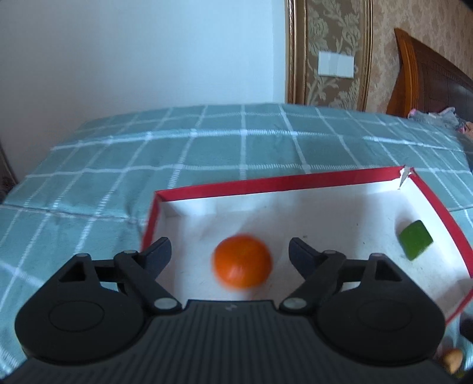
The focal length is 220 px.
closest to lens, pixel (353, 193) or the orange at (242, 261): orange at (242, 261)
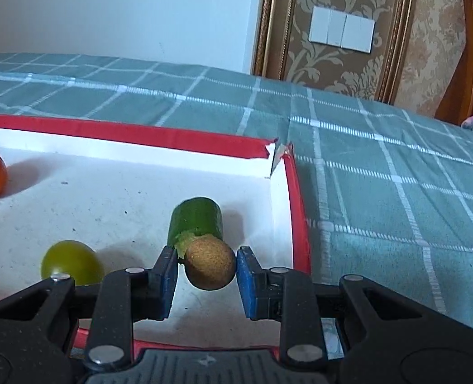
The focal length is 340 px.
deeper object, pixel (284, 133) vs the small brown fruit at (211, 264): pixel (284, 133)
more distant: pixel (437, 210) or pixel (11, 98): pixel (11, 98)
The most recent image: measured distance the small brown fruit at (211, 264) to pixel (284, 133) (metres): 0.28
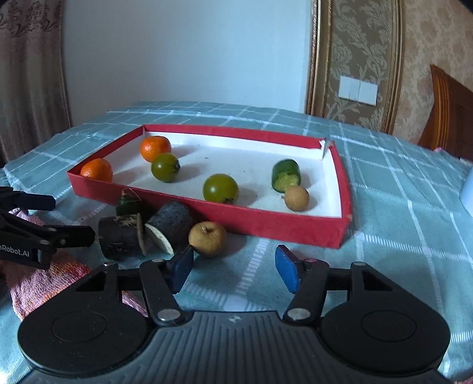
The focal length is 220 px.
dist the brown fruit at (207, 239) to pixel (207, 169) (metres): 0.15
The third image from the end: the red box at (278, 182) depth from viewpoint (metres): 0.22
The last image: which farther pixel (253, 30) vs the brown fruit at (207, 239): pixel (253, 30)
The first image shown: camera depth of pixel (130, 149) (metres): 0.37
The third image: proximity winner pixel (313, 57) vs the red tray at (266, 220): red tray at (266, 220)
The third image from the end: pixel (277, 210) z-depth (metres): 0.23
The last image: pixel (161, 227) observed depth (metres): 0.15
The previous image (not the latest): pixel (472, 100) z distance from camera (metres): 0.78
